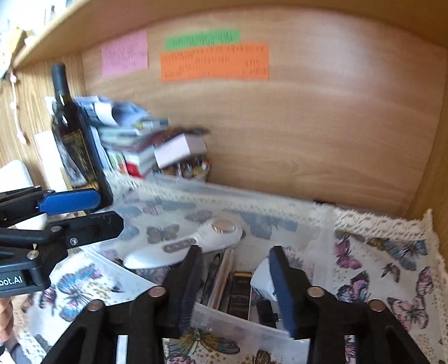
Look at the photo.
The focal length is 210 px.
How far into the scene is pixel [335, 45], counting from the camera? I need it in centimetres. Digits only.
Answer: 23.9
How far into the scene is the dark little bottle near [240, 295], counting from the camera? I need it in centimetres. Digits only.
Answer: 20.7
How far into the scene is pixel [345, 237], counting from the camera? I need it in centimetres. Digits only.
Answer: 26.9
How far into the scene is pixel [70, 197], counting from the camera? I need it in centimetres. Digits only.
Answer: 14.8
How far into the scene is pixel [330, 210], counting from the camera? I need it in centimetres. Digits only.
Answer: 30.0
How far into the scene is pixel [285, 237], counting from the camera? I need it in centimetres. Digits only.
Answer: 28.3
